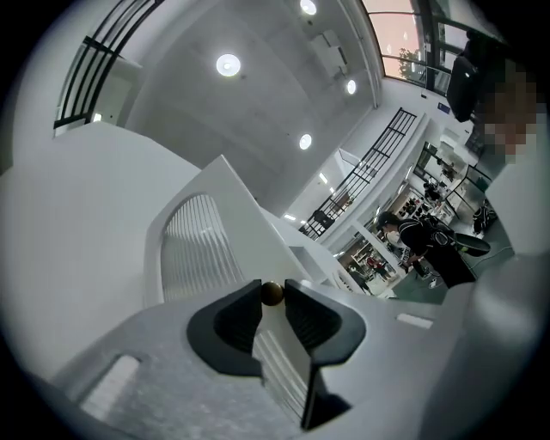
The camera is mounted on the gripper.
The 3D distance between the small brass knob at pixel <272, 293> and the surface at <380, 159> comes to 570 cm.
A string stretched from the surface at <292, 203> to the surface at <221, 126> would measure 451 cm.
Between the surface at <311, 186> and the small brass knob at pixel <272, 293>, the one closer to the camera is the small brass knob at pixel <272, 293>.
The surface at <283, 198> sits 625 cm from the camera.
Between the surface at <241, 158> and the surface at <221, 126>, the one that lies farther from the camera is the surface at <241, 158>.
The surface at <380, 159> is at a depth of 369 cm.
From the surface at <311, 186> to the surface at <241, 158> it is 352 cm.
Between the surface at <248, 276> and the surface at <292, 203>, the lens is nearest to the surface at <248, 276>.
